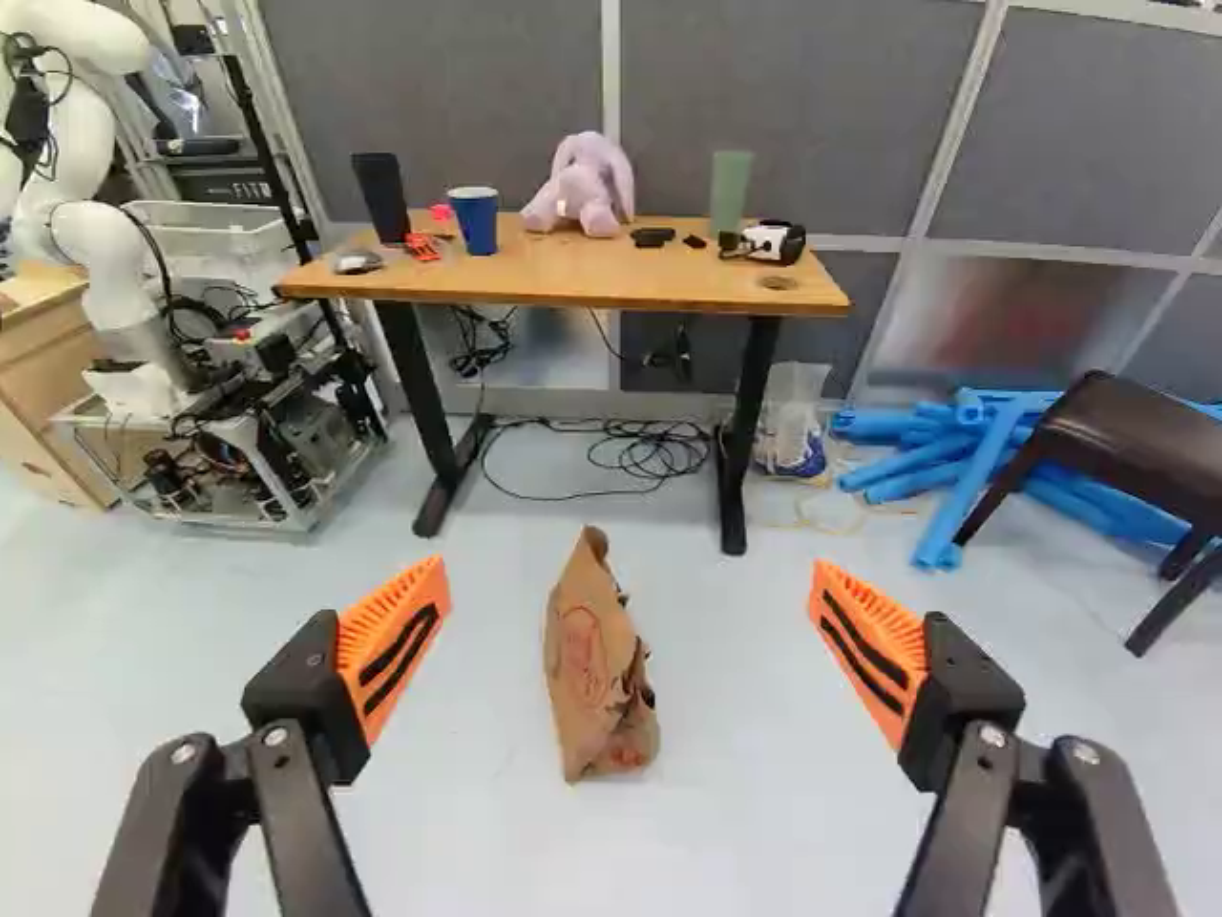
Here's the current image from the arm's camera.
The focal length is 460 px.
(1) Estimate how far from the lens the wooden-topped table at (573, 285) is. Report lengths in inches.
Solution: Measured from the camera, the wooden-topped table at (573, 285) is 34.3 in away.
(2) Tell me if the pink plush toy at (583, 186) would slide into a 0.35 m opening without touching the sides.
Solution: yes
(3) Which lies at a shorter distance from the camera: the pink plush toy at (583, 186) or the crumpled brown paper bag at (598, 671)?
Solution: For the pink plush toy at (583, 186) versus the crumpled brown paper bag at (598, 671), closer to the camera is the crumpled brown paper bag.
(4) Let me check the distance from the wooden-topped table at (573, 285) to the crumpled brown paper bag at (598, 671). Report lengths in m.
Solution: Going straight from the wooden-topped table at (573, 285) to the crumpled brown paper bag at (598, 671) covers 0.712 m.
